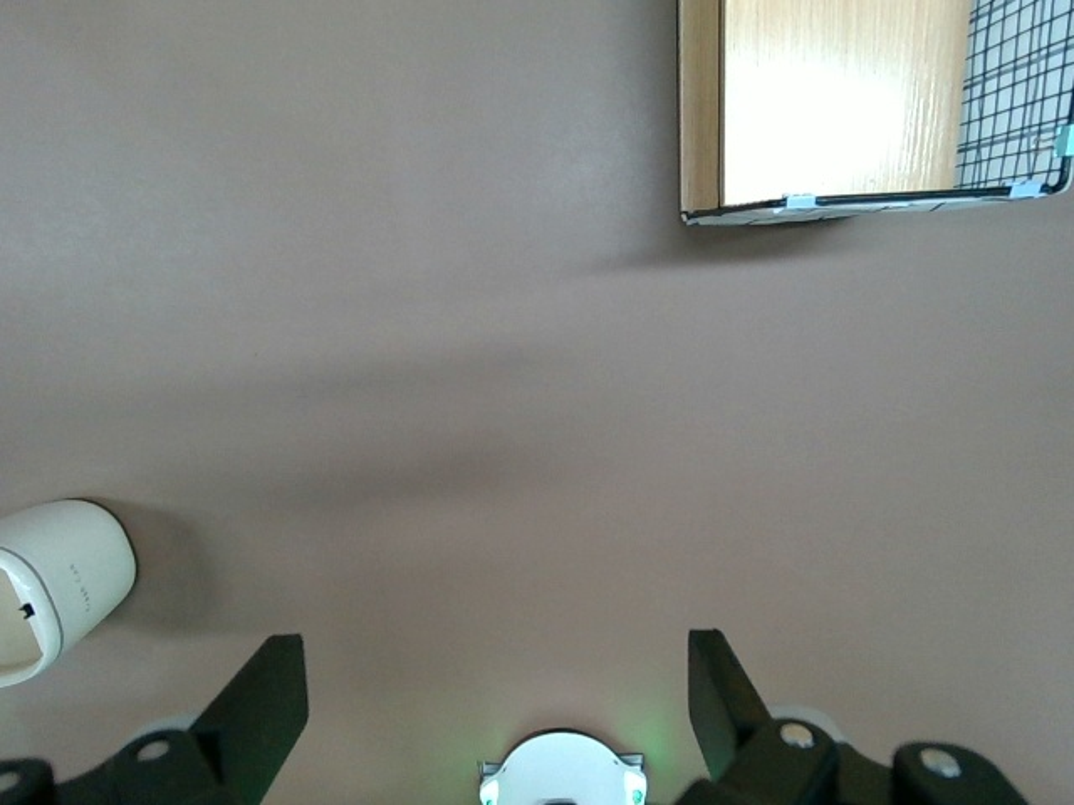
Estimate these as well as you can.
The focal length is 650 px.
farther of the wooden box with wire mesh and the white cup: the white cup
